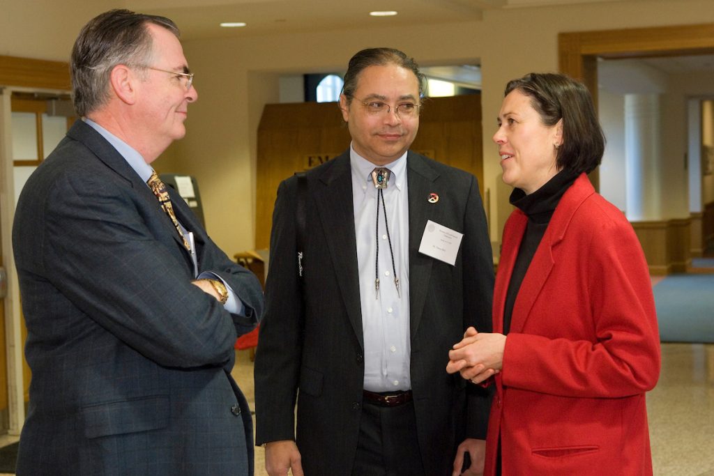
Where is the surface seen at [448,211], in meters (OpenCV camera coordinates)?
(0.27, -0.08, 2.49)

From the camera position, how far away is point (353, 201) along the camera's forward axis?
2520mm

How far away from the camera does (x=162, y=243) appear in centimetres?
173

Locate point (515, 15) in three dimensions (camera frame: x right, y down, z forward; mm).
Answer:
(1458, -2044, 7879)

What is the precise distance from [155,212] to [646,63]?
501 inches

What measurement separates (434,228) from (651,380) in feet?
2.54

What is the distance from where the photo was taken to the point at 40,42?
5.66 meters

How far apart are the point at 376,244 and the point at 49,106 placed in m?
4.26

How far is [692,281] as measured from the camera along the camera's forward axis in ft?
44.2

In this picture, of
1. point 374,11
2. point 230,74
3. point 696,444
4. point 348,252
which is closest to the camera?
point 348,252

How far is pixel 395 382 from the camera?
2.38 m

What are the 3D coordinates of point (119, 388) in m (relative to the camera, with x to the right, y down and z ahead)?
(-0.47, 0.30, 1.69)

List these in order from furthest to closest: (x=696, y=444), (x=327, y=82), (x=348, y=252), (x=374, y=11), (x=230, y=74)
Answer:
(x=327, y=82), (x=230, y=74), (x=374, y=11), (x=696, y=444), (x=348, y=252)

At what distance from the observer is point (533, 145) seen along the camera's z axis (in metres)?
2.08

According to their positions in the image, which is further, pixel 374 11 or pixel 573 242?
pixel 374 11

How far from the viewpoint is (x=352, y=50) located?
331 inches

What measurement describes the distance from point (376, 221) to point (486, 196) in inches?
226

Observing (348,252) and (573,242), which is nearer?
(573,242)

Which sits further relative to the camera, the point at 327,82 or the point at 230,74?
the point at 327,82

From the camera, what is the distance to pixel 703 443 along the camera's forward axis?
5414 millimetres

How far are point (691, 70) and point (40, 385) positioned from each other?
1508cm

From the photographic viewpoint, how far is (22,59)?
5.48 meters

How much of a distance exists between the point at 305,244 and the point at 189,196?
5.38 meters
